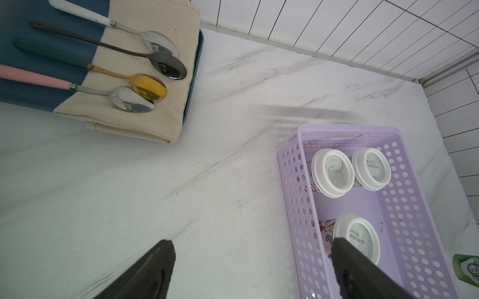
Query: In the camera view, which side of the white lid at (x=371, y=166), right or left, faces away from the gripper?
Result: Right
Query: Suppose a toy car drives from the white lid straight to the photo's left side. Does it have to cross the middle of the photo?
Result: Yes
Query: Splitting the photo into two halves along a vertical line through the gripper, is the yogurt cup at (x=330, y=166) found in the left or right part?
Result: Right
